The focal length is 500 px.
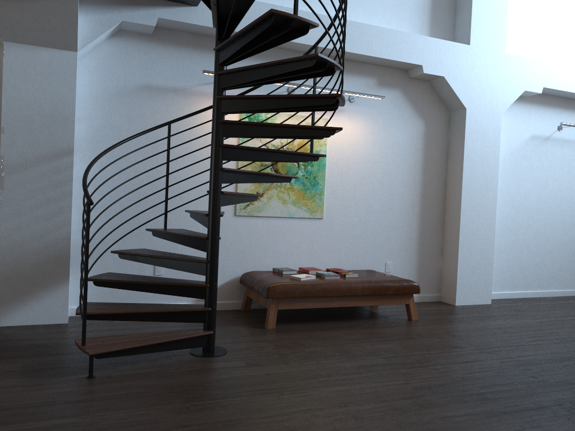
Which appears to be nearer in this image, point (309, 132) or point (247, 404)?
point (247, 404)

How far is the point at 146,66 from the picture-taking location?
16.9 feet

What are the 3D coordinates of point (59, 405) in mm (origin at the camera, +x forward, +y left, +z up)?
(2876, 1315, -1098)

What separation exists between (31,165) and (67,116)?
21.6 inches

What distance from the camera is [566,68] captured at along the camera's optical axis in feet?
23.1

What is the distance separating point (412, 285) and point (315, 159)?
1.98 metres

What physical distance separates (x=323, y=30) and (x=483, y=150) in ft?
8.71

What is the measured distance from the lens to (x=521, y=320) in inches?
225

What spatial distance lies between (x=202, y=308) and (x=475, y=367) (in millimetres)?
2198

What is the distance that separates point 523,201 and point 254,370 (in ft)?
17.4

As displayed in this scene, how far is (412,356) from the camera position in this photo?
416cm

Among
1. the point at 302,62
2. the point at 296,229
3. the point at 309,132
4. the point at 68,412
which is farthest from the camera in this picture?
the point at 296,229

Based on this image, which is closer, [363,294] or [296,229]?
[363,294]

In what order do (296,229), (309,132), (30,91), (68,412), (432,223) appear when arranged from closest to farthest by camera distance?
1. (68,412)
2. (309,132)
3. (30,91)
4. (296,229)
5. (432,223)

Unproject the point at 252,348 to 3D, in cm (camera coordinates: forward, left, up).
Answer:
(416, 29, -111)

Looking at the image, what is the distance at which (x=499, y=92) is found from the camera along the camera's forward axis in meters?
6.58

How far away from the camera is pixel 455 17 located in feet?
21.7

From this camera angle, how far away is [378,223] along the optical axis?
6302 millimetres

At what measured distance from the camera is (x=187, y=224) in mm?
5383

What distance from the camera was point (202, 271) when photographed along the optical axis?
400cm

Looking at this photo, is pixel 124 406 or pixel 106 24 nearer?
pixel 124 406

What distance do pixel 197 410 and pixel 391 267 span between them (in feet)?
13.1

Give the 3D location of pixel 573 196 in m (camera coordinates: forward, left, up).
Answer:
(7.62, -4.38, 0.29)
